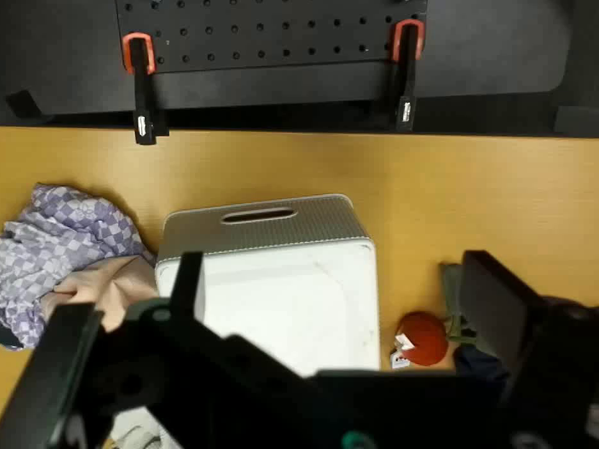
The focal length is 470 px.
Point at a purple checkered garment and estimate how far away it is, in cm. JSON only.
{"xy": [70, 230], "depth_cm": 65.7}
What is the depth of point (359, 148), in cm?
68.1
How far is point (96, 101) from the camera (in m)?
0.66
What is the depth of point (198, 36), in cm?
61.3
